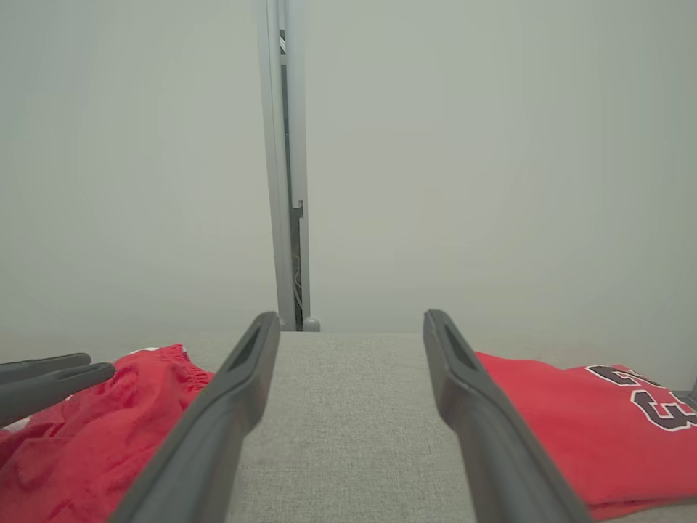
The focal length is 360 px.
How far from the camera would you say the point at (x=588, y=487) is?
21.6 centimeters
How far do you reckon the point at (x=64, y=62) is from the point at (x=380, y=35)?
56.4 centimeters
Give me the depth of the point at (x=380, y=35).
63.9 centimeters
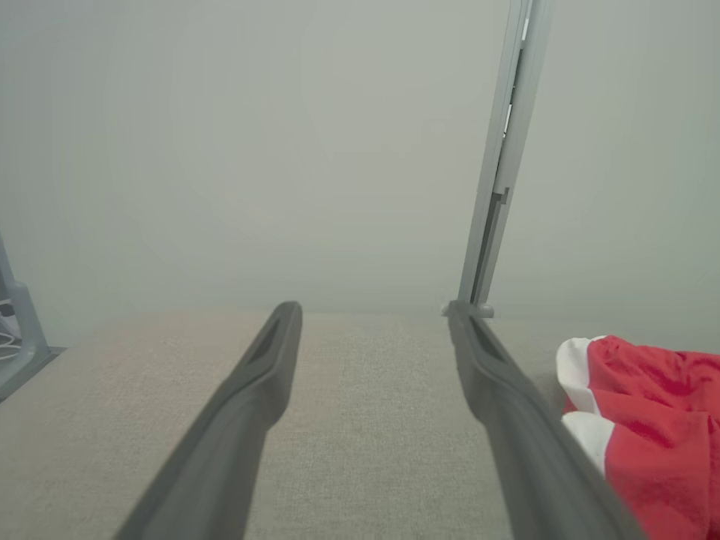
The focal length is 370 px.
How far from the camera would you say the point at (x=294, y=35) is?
62.6 centimeters
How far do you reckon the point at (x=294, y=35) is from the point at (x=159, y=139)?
30.4 centimeters
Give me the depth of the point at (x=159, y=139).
69.3 centimeters
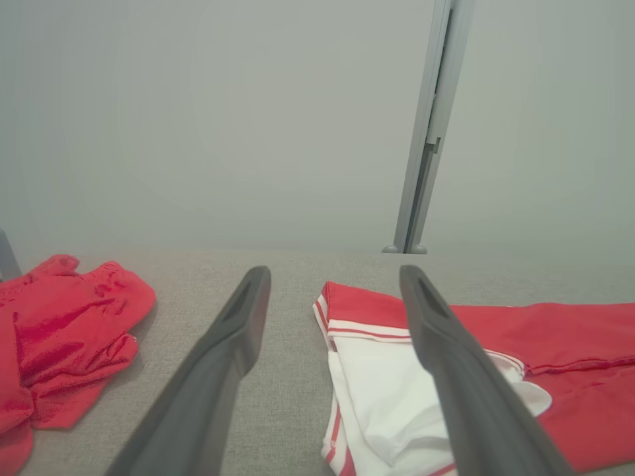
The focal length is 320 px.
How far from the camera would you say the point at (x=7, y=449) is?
18.9 centimeters
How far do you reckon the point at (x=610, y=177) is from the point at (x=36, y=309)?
104.2 centimeters
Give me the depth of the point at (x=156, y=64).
64.5 centimeters
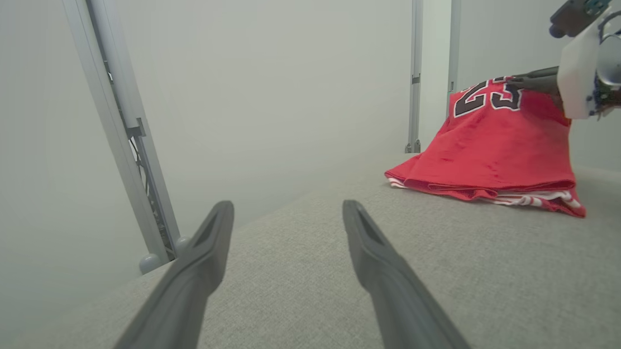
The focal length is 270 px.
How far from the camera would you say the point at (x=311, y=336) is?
16.3 centimeters
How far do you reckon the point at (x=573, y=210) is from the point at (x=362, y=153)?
72.2 centimeters
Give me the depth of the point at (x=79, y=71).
41.1 centimeters
